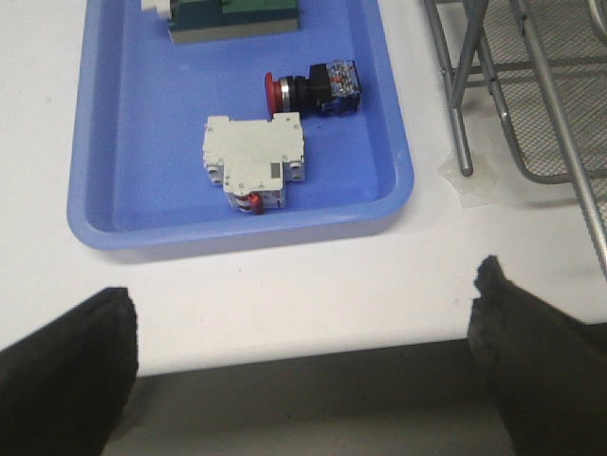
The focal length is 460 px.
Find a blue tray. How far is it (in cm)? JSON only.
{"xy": [142, 190], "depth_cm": 38.2}
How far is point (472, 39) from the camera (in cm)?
33.8
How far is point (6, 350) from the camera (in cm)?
7.4
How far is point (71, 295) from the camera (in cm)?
35.5
